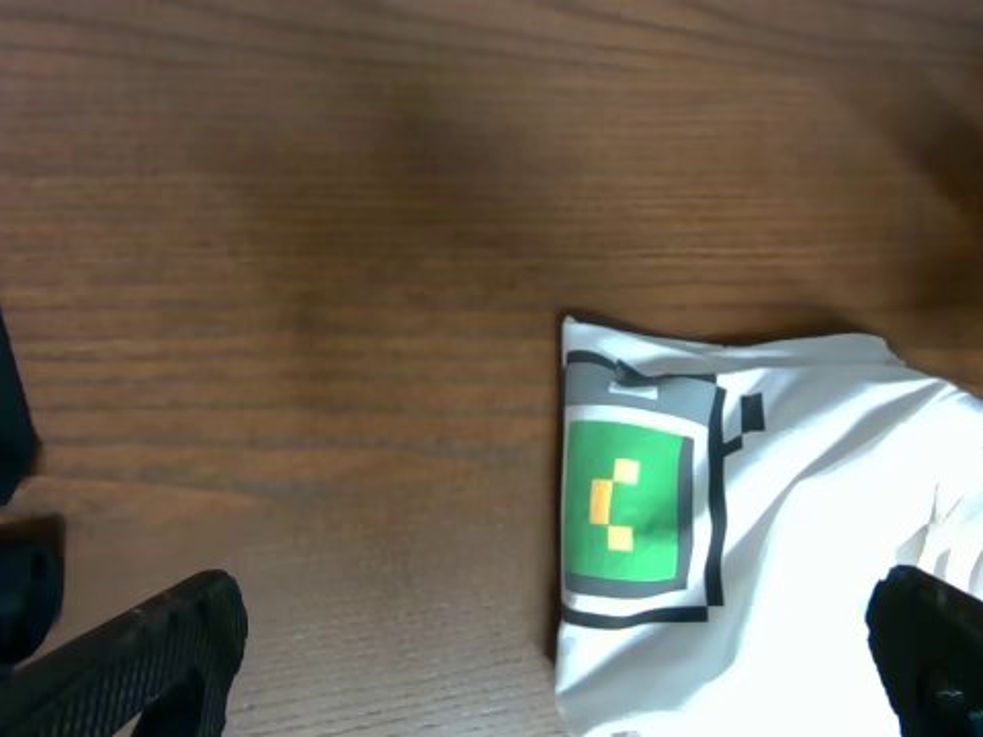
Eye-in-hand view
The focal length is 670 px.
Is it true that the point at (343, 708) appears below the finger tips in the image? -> yes
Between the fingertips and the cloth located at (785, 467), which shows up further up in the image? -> the cloth located at (785, 467)
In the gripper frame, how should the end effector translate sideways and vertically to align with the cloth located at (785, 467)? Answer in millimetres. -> right: 83 mm, then down: 67 mm
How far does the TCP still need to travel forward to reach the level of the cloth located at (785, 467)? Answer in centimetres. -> approximately 13.2 cm
